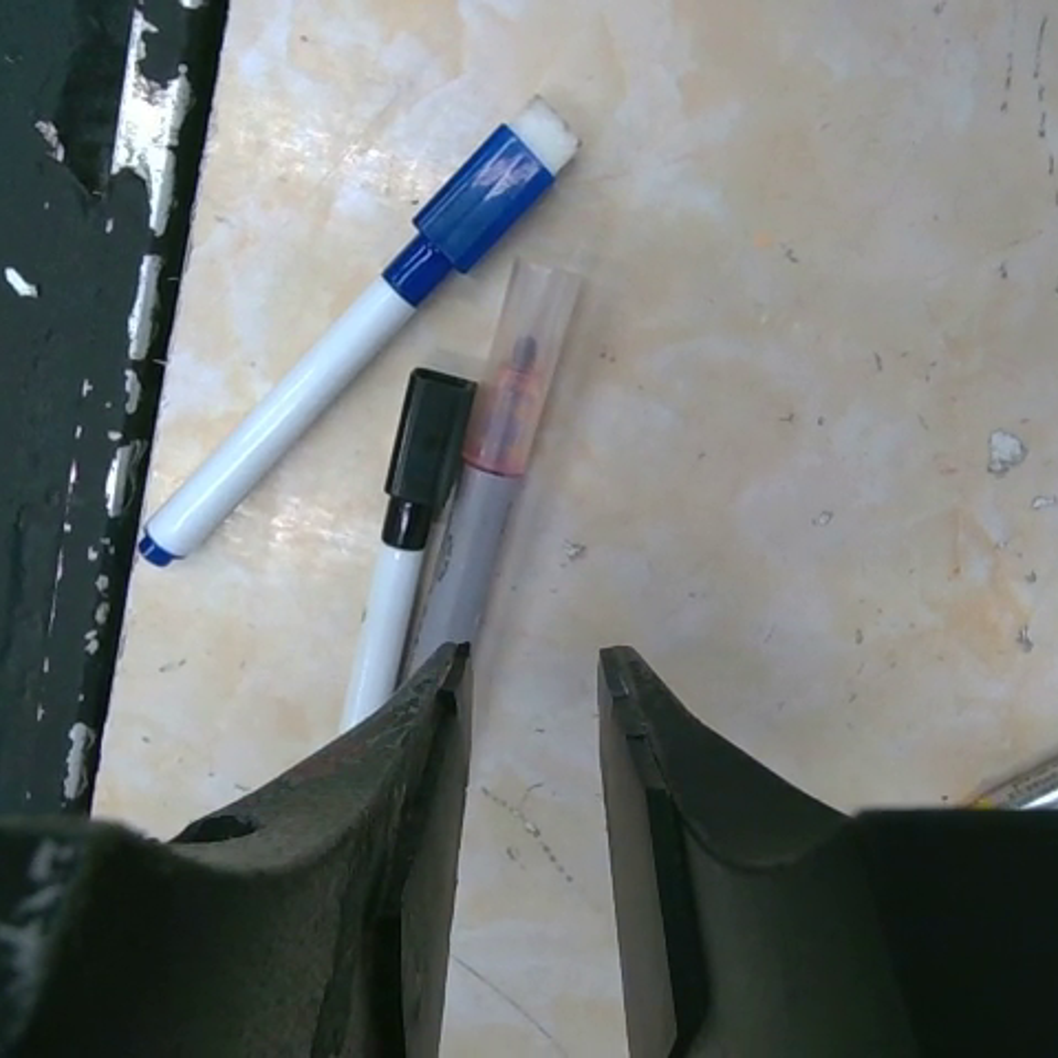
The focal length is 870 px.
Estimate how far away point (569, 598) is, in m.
0.18
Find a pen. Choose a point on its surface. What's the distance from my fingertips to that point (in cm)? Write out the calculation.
Where the fingertips would meet: pixel (537, 653), depth ≈ 14.9 cm
Pen: pixel (523, 155), depth ≈ 14.4 cm
Ahead = object depth − fingertip depth = 14.4 − 14.9 = -0.5 cm
Right of the fingertips ≈ -0.2 cm
Down from the fingertips ≈ -8.4 cm
Total distance = √(ahead² + right² + down²) = √((-0.5)² + (-0.2)² + (-8.4)²) = 8.4 cm
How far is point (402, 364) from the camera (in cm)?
16.5
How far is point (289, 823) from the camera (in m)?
0.07
